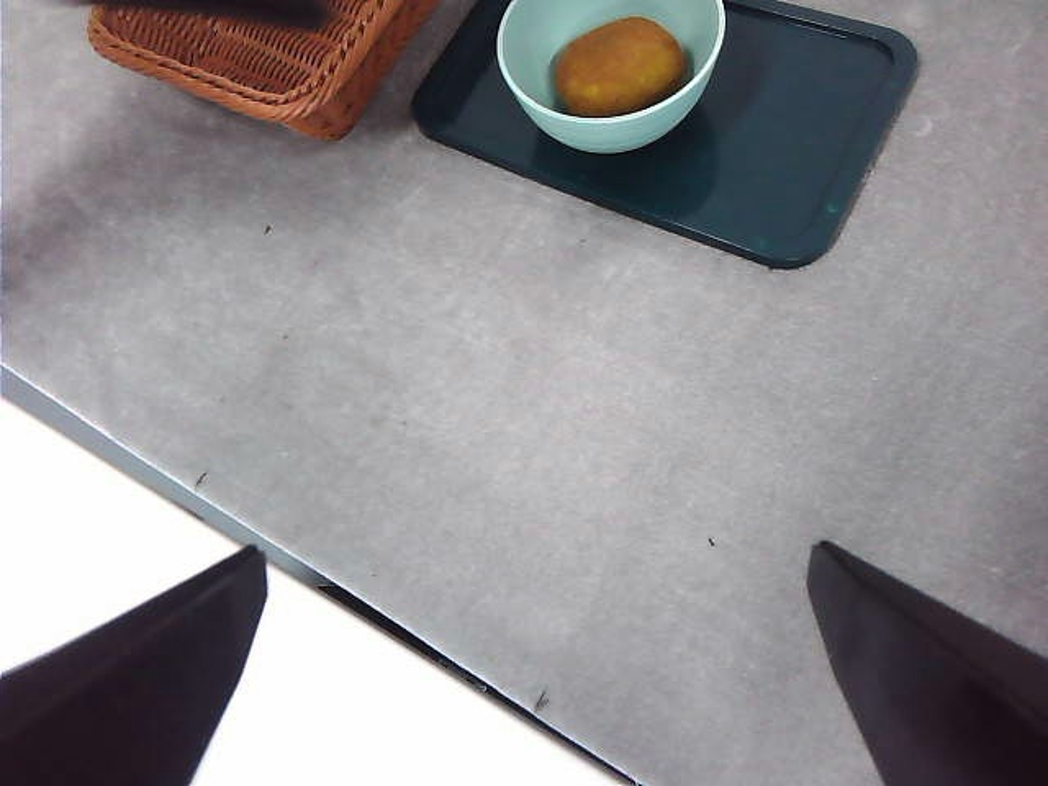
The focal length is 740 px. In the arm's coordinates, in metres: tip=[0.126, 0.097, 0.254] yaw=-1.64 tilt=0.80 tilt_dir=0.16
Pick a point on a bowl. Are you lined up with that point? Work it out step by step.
Bowl: pixel (541, 40)
Going straight down, the gripper lands at: (651, 658)
Offset right in the picture ≈ -0.042 m
Offset up in the picture ≈ 0.329 m
Picture right, in the arm's axes = (cos(yaw), sin(yaw)) = (cos(-1.64), sin(-1.64)) = (-0.069, -0.998)
Picture up, in the arm's axes = (-sin(yaw), cos(yaw)) = (0.998, -0.069)
Move = offset right × picture right + offset up × picture up = -0.042 × (-0.069, -0.998) + 0.329 × (0.998, -0.069) = (0.331, 0.019) m
Goal = tip + move = (0.126, 0.097) + (0.331, 0.019) = (0.457, 0.116) m
Distance to move = √(0.331² + 0.019²) = 0.332 m
Lined up (within 0.02 m)? 0.332 ≥ 0.02, so no
